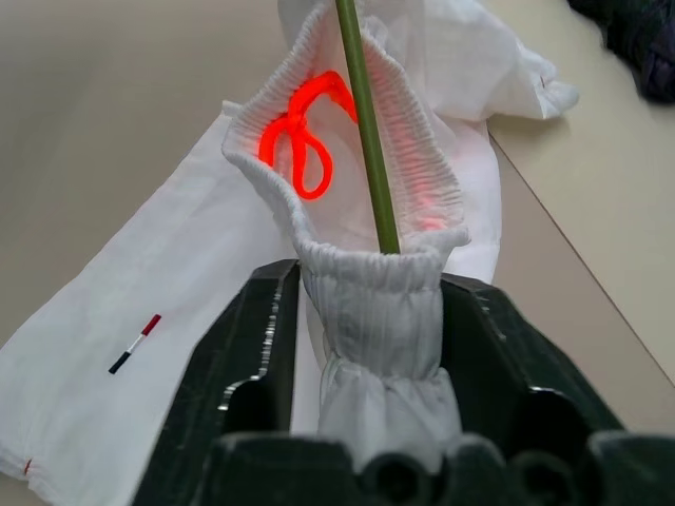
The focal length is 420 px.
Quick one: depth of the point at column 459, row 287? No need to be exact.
approximately 7cm
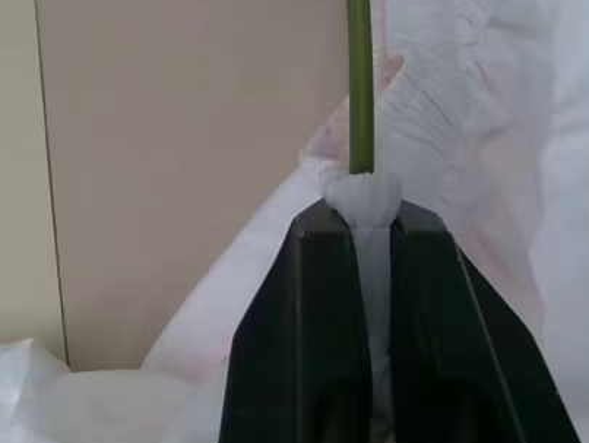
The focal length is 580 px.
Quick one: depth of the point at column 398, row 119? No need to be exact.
approximately 11cm
